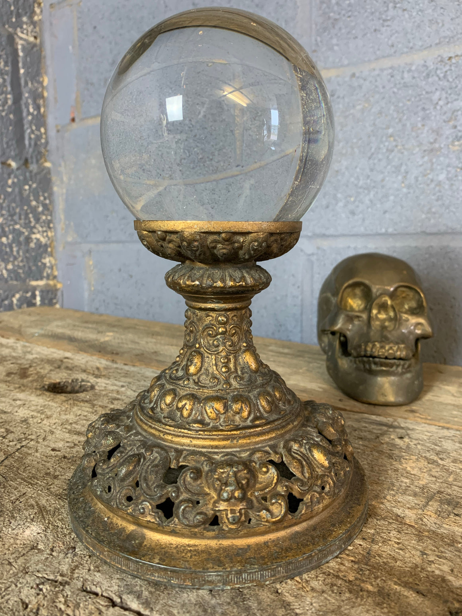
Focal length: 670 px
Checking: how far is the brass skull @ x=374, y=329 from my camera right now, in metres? 0.517 metres
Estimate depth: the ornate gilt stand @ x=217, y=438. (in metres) 0.346 metres
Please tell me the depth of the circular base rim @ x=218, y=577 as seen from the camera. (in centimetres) 30.6 centimetres
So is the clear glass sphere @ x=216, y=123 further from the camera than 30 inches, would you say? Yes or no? no
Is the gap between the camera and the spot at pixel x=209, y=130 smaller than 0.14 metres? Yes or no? no
